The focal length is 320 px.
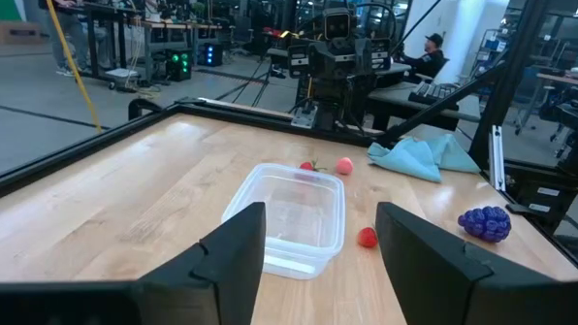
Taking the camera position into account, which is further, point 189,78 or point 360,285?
point 189,78

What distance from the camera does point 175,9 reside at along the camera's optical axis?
3.57m

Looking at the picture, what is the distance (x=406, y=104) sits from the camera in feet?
3.48

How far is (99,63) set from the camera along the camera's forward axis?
3.54m

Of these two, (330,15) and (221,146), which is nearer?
(330,15)

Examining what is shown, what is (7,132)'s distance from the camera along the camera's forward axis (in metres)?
2.25

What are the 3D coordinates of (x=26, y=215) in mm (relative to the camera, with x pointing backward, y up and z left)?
(-352, -60, 293)

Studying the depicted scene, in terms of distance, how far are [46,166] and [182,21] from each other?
12.134 feet

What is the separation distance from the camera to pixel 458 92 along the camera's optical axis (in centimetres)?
72.2

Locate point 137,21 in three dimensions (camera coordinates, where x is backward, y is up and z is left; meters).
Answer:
(-3.348, 1.495, 1.612)

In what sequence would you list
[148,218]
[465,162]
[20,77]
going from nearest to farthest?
[148,218] < [465,162] < [20,77]

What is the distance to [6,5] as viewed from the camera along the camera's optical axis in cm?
414.6

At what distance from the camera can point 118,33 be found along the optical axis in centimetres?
341.5

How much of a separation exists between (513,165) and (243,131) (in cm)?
63.1

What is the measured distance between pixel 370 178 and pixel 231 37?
12.706ft

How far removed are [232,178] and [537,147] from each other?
3111 mm

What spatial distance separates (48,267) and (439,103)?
2.536 feet

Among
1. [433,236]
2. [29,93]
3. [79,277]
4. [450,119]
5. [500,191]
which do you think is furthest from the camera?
[29,93]

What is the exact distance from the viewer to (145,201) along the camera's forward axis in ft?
1.34

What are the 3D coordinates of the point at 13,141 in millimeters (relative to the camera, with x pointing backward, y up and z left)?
(-2142, 144, 1868)

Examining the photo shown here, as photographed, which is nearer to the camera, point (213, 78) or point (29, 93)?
point (29, 93)

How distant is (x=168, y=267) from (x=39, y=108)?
348.8 centimetres

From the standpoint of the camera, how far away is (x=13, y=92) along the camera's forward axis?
9.949 ft
